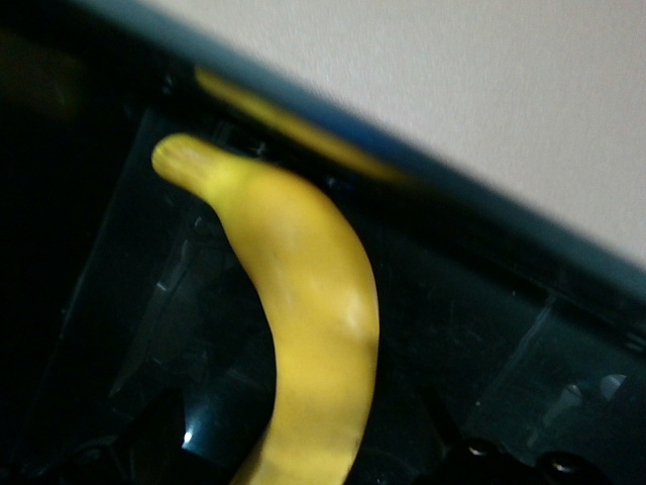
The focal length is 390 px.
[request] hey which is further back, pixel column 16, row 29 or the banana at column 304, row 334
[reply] pixel column 16, row 29
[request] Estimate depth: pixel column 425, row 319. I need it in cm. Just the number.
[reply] 15.5
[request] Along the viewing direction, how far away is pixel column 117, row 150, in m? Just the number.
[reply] 0.148
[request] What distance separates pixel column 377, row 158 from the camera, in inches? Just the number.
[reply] 5.7
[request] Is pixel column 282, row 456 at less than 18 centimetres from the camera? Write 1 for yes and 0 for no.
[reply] 1
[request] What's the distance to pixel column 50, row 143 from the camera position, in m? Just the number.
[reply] 0.146
